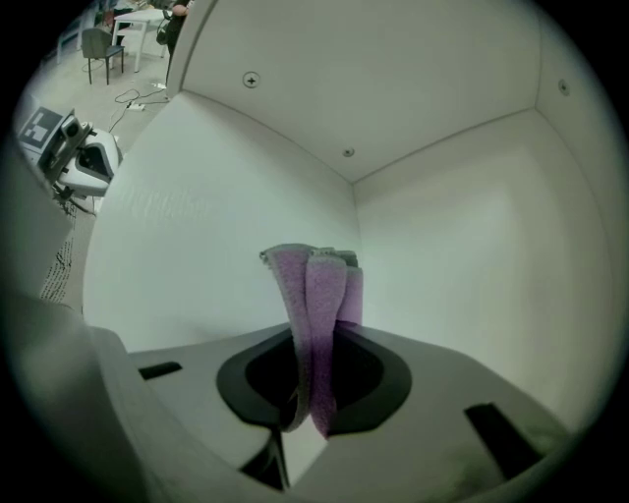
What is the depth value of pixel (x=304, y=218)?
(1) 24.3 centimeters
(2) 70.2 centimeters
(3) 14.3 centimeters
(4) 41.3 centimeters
3

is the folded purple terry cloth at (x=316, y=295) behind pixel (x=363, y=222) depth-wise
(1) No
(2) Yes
1

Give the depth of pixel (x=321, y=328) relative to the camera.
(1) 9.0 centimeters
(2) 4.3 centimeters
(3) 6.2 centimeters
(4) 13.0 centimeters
1

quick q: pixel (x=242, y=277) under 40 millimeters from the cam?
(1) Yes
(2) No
2

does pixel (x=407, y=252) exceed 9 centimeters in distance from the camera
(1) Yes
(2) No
1

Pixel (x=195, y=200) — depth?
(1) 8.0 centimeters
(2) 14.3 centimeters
1

